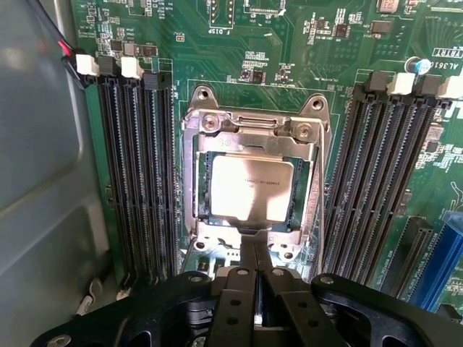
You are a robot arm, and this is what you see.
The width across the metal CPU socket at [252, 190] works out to 44 mm.
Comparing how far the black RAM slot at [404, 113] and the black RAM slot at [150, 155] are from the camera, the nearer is the black RAM slot at [404, 113].
